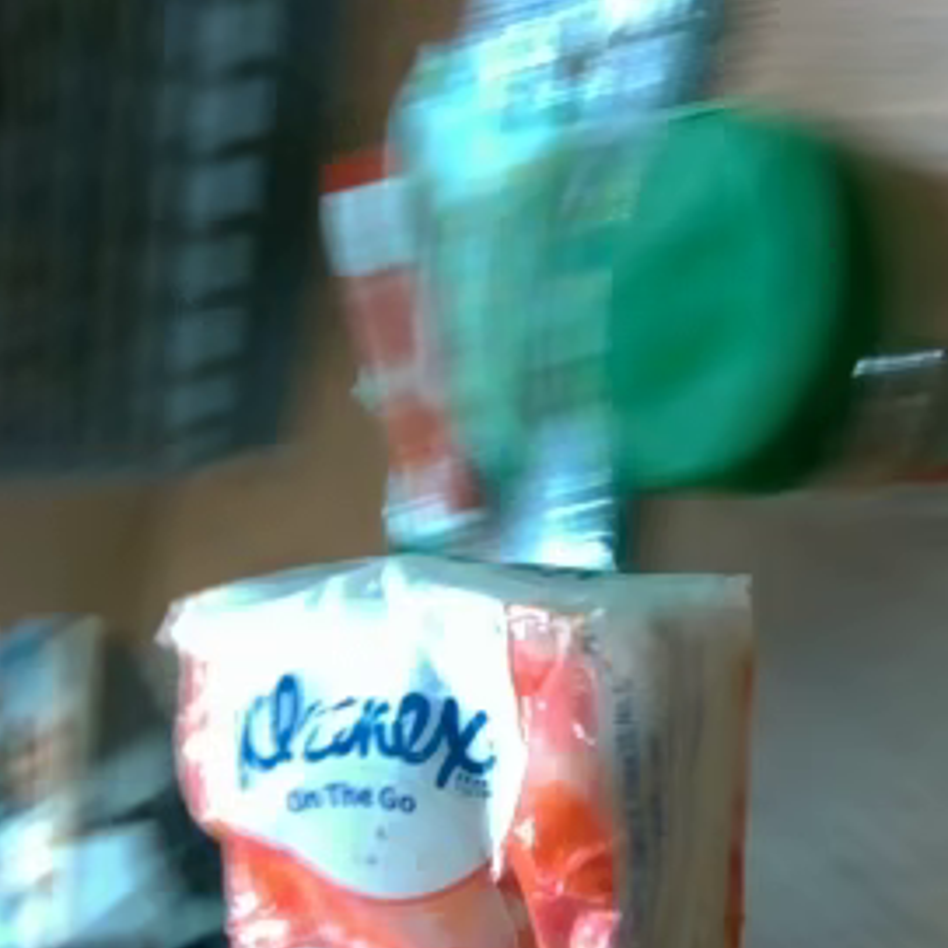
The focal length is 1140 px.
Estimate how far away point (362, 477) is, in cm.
52.1
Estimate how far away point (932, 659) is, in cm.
25.1
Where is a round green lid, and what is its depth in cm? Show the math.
Location: (739, 313)
Edges: (739, 113), (739, 487)
Size in pixels = 487 - 113 = 374 px
Actual size ≈ 5.9 cm
Depth = focal length * actual size / size in pixels = 1140 * 5.9 / 374 = 18.0 cm
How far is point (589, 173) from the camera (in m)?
0.327
